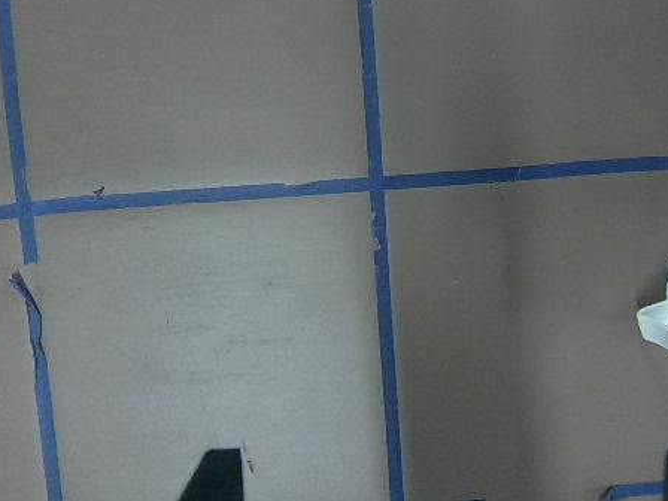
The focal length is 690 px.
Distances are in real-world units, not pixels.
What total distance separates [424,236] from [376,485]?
18.1 centimetres

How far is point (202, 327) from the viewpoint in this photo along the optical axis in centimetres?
48.9

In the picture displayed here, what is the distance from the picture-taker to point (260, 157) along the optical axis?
474 mm

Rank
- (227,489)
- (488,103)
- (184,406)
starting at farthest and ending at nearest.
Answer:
(184,406) → (488,103) → (227,489)

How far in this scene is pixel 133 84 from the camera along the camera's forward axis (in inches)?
18.55

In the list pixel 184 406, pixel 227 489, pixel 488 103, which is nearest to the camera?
pixel 227 489

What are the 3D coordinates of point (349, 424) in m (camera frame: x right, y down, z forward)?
(0.011, 0.122, 0.494)

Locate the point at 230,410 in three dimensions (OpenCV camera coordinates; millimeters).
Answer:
(-71, 111, 496)

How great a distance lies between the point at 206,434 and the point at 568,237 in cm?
28.8

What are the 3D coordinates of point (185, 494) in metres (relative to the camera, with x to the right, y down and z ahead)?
(-0.027, 0.044, 0.130)

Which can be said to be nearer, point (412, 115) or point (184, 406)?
point (412, 115)

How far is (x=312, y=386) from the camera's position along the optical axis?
49.1 centimetres

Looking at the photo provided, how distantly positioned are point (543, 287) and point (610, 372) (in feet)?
0.26

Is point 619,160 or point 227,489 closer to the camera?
point 227,489

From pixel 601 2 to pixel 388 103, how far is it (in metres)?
0.16

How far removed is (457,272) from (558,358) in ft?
0.31

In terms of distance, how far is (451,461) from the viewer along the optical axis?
494 millimetres

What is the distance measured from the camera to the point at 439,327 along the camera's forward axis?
0.48 m

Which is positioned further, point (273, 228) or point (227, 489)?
point (273, 228)

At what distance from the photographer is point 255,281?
0.48 meters

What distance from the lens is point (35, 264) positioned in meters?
0.49

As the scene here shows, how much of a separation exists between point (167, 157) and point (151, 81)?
0.05 meters

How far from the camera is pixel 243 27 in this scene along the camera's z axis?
1.521 ft
